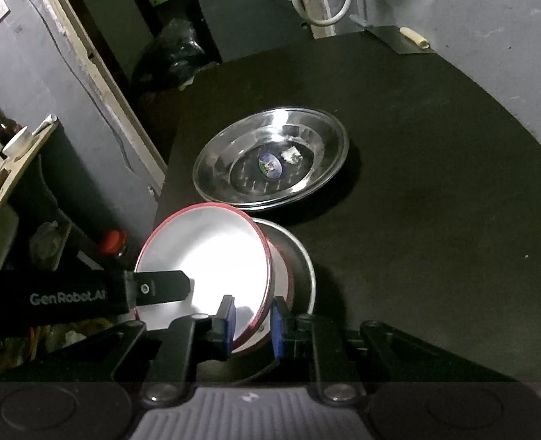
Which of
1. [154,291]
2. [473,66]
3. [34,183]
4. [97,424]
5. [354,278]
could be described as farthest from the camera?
[34,183]

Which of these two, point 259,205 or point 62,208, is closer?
point 259,205

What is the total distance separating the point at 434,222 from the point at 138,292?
0.237 meters

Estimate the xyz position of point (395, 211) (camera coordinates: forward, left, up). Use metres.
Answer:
(0.259, -0.113, 0.008)

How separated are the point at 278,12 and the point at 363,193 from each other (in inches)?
44.61

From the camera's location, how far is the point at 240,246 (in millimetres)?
166

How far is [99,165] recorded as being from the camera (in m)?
1.065

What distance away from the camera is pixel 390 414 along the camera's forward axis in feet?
0.147

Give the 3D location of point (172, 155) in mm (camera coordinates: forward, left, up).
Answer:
(421, 143, 95)

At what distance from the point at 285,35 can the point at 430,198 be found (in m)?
1.167

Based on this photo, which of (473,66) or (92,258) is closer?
(473,66)

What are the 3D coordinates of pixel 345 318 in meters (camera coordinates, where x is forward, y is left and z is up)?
(0.212, -0.056, -0.072)

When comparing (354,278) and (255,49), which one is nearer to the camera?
(354,278)

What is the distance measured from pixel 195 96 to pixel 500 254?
55.2 centimetres

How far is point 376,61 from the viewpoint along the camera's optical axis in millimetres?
456

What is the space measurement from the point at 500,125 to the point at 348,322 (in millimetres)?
317

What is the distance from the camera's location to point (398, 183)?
0.279 meters

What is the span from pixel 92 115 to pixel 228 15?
2.211 ft

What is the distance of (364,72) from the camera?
438mm

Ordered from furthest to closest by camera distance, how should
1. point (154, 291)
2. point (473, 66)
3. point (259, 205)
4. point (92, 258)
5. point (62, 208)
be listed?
point (92, 258), point (62, 208), point (473, 66), point (259, 205), point (154, 291)

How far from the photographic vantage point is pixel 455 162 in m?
0.274

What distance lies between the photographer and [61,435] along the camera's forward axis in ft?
0.106

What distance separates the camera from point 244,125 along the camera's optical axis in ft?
1.183
